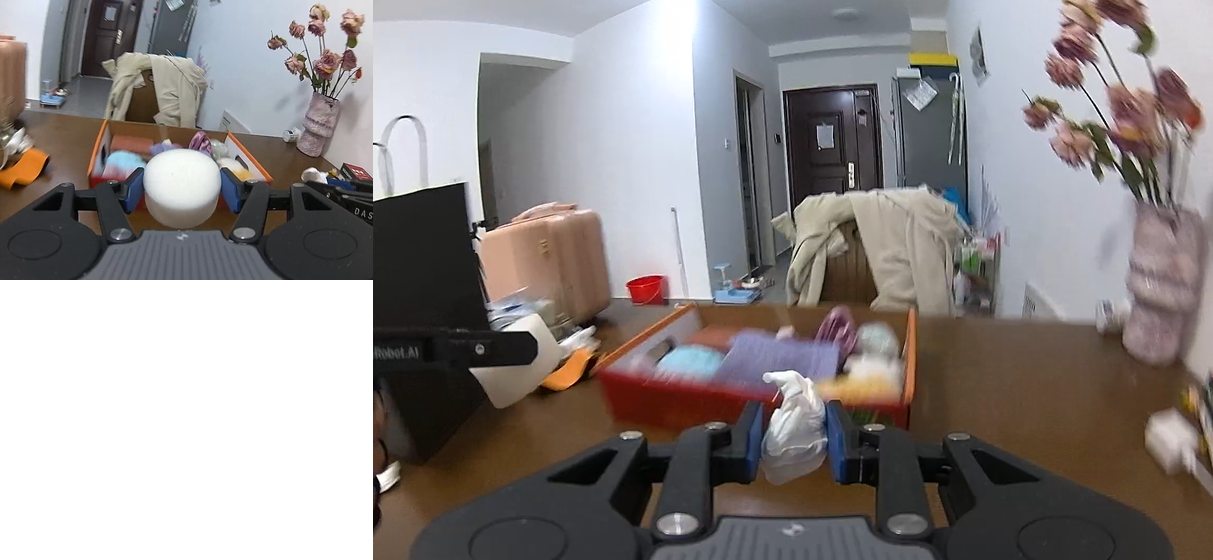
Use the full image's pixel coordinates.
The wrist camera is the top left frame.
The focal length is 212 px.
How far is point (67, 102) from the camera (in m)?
2.737
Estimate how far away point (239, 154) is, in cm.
50.6
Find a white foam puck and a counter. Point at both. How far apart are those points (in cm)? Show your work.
White foam puck: at (181, 182), depth ≈ 12.6 cm
Counter: at (71, 130), depth ≈ 54.4 cm
Gap in the image plane ≈ 32.0 cm
Depth gap = 54.4 − 12.6 = 41.8 cm
Distance = √(gap in the image plane² + depth gap²) = √(32.0² + 41.8²) = 52.6 cm
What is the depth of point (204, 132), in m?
0.562
